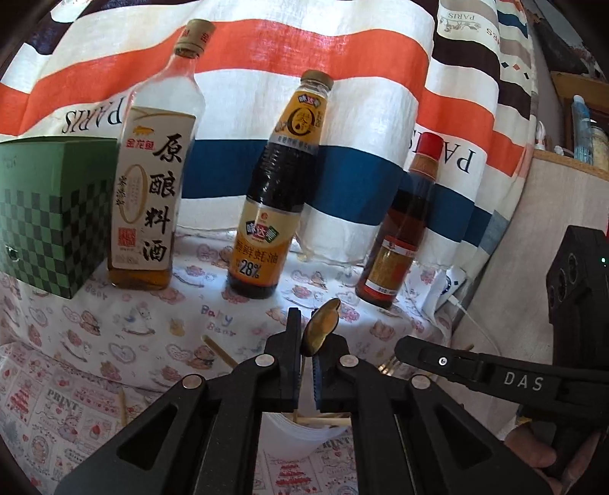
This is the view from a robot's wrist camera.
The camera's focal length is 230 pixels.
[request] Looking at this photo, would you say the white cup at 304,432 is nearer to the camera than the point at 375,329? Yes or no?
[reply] Yes
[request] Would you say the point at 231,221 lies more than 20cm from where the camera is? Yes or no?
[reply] Yes
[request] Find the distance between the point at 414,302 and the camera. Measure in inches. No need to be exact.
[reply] 14in
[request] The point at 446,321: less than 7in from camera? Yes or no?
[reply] No
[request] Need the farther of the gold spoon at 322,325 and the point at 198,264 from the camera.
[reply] The point at 198,264
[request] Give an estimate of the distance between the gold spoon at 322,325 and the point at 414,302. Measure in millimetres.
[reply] 329mm
